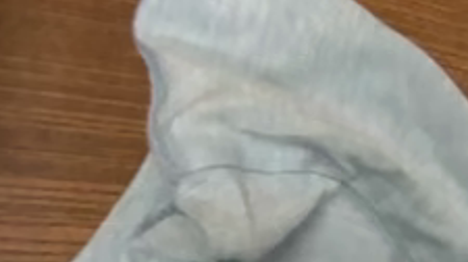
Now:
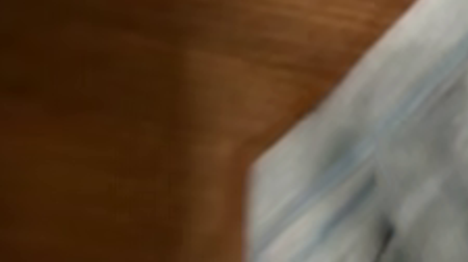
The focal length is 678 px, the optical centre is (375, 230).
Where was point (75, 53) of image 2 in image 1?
out of view
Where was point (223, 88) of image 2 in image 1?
out of view
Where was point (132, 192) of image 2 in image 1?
out of view
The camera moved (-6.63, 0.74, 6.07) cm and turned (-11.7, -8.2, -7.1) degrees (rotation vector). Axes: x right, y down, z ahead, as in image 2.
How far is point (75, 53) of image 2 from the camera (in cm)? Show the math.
Match in image 1: out of view, so can't triangulate
Depth by eye ≈ 12.4 cm
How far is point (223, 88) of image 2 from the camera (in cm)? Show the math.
Match in image 1: out of view, so can't triangulate
Depth by eye ≈ 13.2 cm
